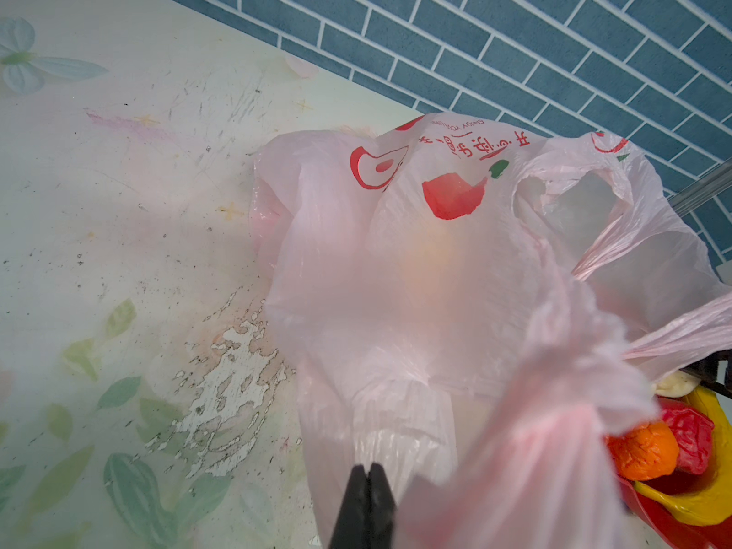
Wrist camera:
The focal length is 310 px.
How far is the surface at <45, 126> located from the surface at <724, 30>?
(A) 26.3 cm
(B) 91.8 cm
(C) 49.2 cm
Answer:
(B) 91.8 cm
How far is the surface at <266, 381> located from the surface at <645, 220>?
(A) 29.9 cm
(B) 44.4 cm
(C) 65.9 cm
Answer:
(A) 29.9 cm
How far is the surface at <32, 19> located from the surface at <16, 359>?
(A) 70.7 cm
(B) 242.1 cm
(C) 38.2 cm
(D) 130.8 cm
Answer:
(C) 38.2 cm
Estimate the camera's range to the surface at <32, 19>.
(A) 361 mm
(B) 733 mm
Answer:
(A) 361 mm
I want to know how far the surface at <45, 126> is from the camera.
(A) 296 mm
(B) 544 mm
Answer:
(A) 296 mm
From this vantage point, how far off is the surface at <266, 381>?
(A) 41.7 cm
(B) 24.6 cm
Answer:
(B) 24.6 cm
